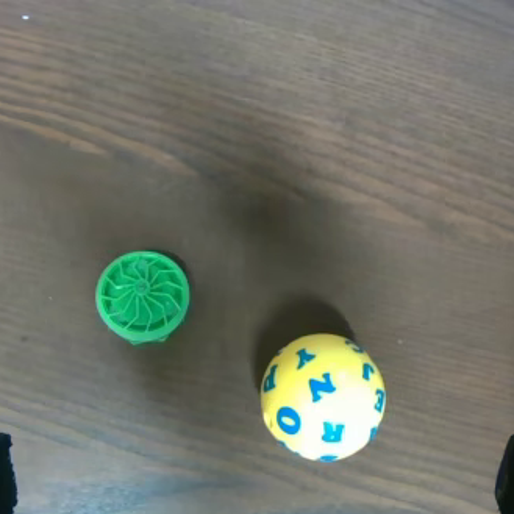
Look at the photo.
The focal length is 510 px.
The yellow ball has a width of 6 centimeters.
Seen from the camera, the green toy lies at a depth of 28 centimeters.
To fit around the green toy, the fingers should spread 5 centimeters.
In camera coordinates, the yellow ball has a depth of 24 centimeters.
